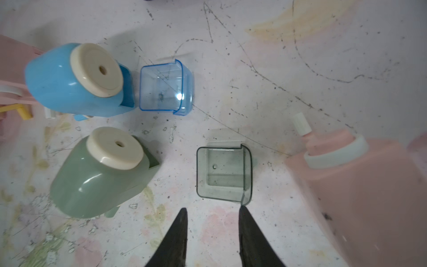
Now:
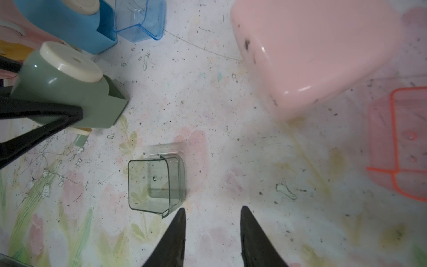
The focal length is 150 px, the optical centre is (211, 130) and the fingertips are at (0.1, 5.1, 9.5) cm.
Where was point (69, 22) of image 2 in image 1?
[91, 105]
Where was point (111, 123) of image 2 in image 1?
[135, 196]
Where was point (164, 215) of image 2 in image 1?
out of view
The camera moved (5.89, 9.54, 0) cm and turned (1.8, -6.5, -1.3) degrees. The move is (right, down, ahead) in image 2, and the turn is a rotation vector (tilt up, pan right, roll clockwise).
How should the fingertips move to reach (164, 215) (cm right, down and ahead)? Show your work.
In image 1: out of view, so can't triangulate
Depth ~ 16.7 cm
Right of the camera ~ -5.2 cm
Down from the camera ~ 8.9 cm
From the fingertips = (right, down, depth) - fingertips = (-5.2, 8.9, 16.7) - (0.1, 5.1, 9.5) = (-5.3, 3.8, 7.2) cm
Is that point where the fingertips would close? no
